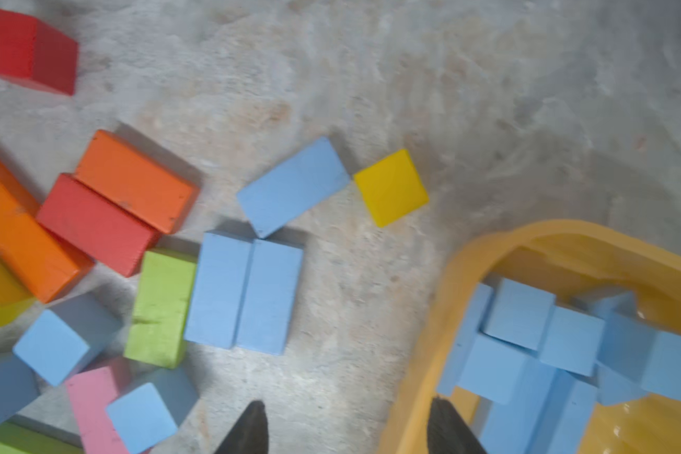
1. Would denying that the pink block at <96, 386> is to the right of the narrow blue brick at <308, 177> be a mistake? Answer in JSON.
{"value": "no"}
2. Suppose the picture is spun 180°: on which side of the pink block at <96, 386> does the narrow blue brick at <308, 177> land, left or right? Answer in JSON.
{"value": "left"}
